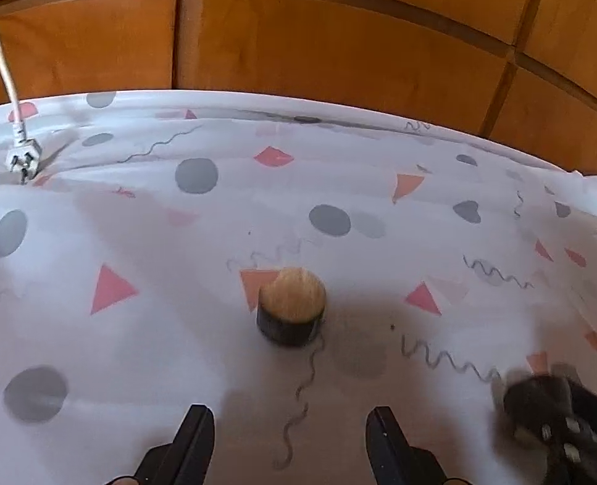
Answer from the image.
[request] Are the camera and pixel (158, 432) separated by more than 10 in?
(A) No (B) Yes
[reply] (A)
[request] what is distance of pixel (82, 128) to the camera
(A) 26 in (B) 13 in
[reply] (B)
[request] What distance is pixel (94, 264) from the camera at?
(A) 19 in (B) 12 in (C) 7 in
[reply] (C)
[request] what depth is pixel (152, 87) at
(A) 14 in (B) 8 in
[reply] (A)
